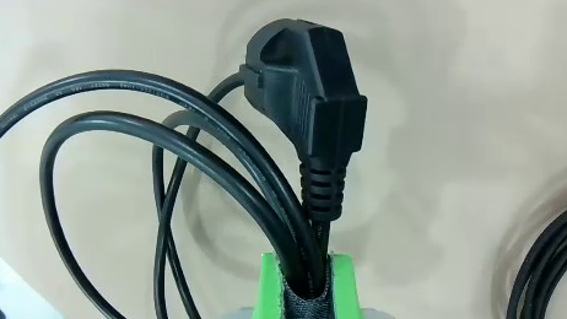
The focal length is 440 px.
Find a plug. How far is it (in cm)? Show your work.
Location: (297, 73)
Opposite edges: (277, 21), (343, 197)
Apparent size = √((343 - 277)² + (197 - 21)²) = 188 px
Real size ≈ 5.8 cm
Distance from the camera = focal length × real size / apparent size = 440 × 5.8 / 188 = 13.6 cm
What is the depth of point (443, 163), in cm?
21.1
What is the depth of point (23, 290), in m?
0.56
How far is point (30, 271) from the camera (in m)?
0.37
